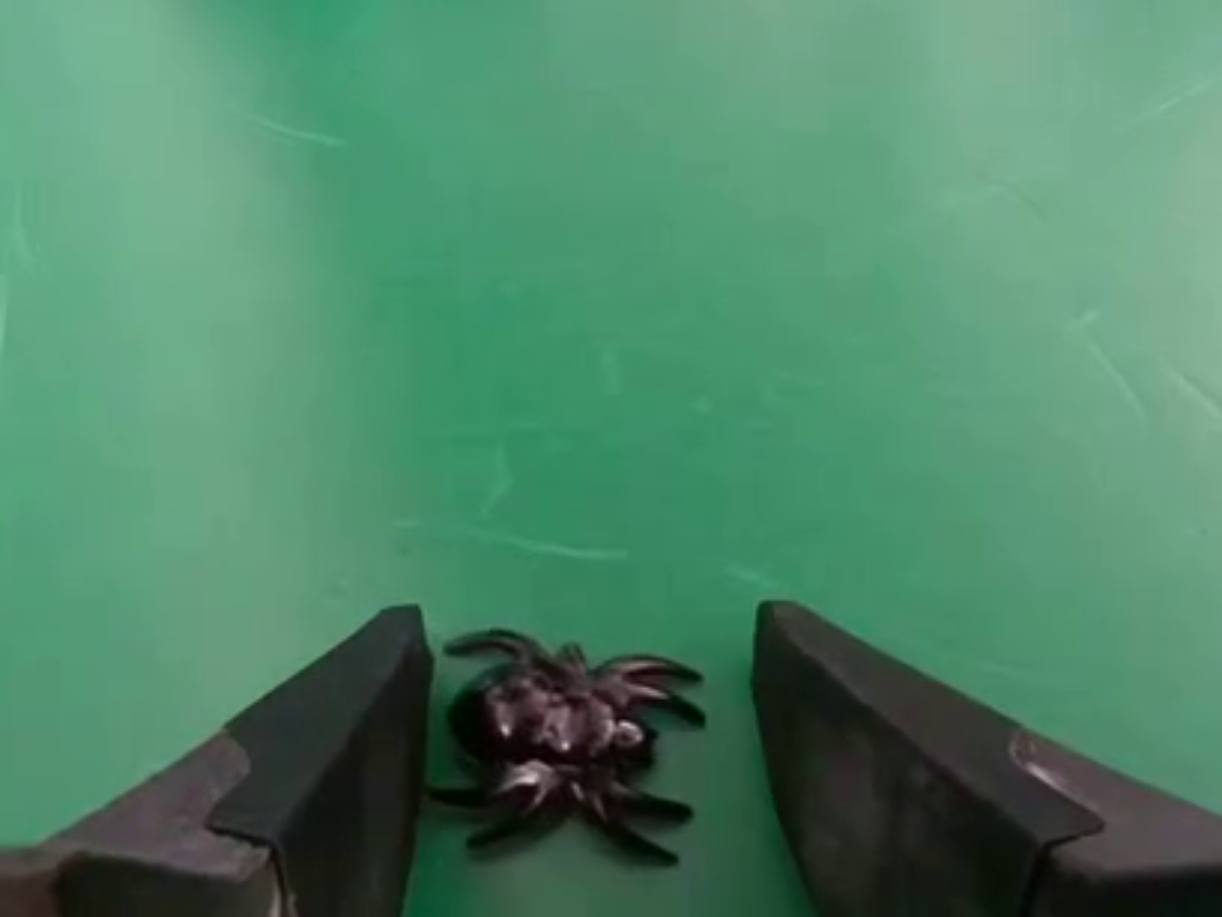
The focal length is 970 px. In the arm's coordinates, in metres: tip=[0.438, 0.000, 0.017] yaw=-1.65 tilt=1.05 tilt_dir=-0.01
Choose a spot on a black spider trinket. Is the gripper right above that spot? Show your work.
Black spider trinket: pixel (560, 745)
Spot straight below the gripper: (589, 656)
Offset right in the image ~ -0.004 m
Offset up in the image ~ -0.011 m
Image right, in the arm's axes = (cos(yaw), sin(yaw)) = (cos(-1.65), sin(-1.65)) = (-0.079, -0.997)
Image up, in the arm's axes = (-sin(yaw), cos(yaw)) = (0.997, -0.079)
Move = offset right * image right + offset up * image up = -0.004 * (-0.079, -0.997) + (-0.011) * (0.997, -0.079) = (-0.011, 0.005) m
Goal = tip + move = (0.438, 0.000) + (-0.011, 0.005) = (0.427, 0.005) m
Length of the move = sqrt((-0.011)**2 + 0.005**2) = 0.012 m
Lined up (within 0.02 m)? 0.012 < 0.02, so yes
